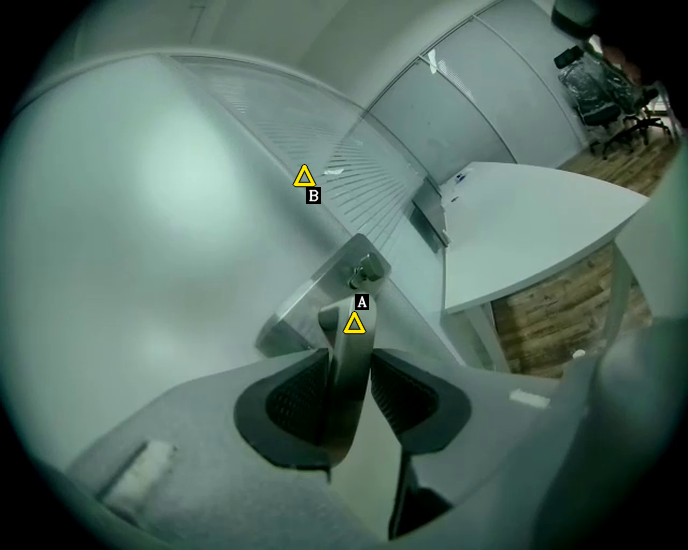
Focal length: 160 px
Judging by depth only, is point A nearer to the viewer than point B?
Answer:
yep
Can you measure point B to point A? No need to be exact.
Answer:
roughly 0.28 metres
